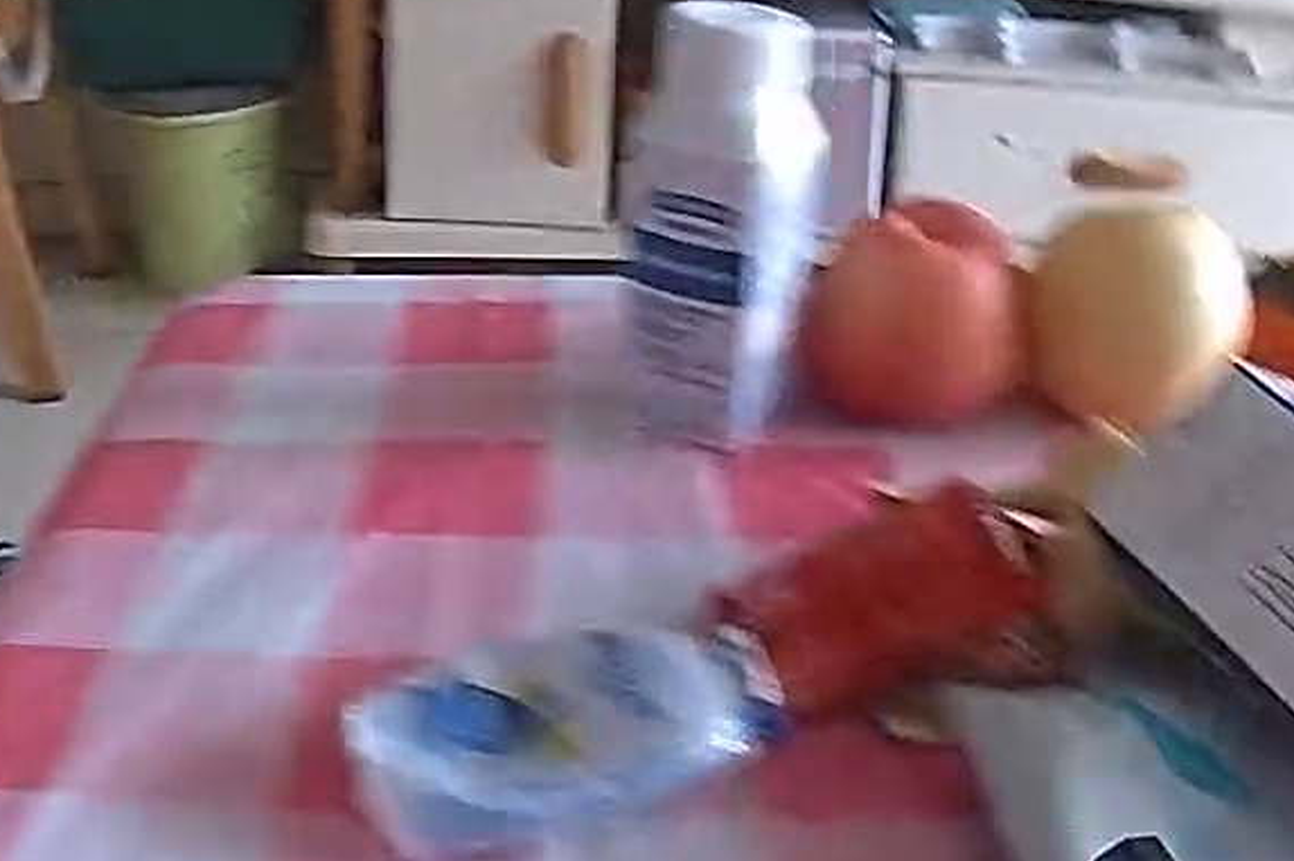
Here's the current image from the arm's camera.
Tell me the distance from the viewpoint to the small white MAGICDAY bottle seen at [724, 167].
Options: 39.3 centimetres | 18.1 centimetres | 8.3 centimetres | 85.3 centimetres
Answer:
39.3 centimetres
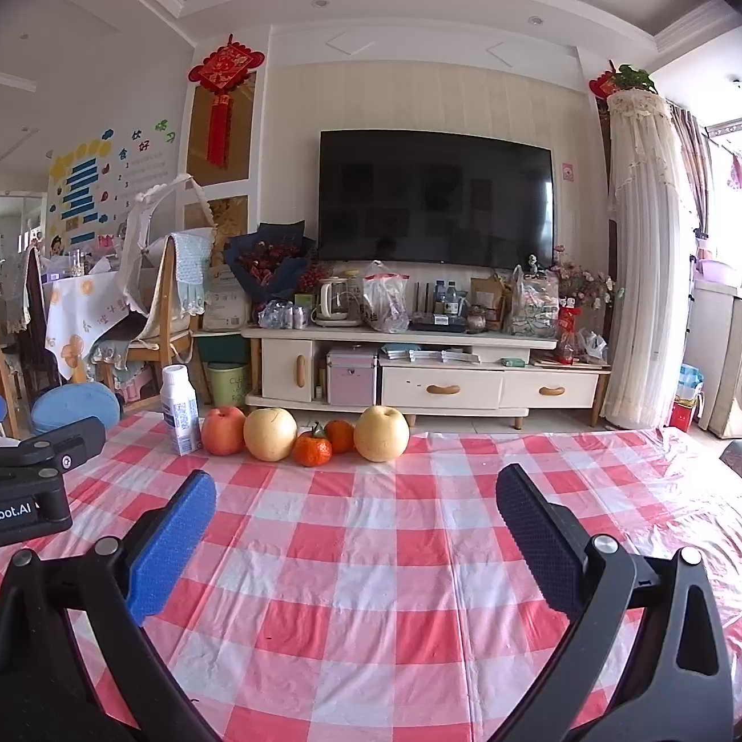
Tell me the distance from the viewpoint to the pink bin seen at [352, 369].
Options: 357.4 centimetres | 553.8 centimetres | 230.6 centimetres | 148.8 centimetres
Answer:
148.8 centimetres
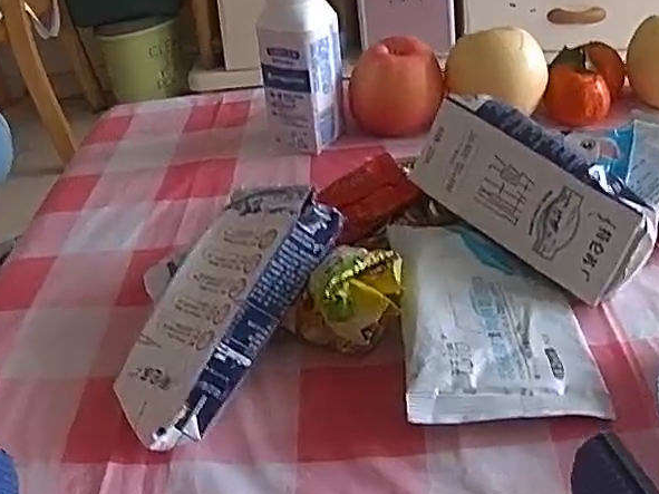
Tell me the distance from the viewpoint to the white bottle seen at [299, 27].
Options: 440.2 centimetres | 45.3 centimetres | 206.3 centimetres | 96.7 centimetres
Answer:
45.3 centimetres
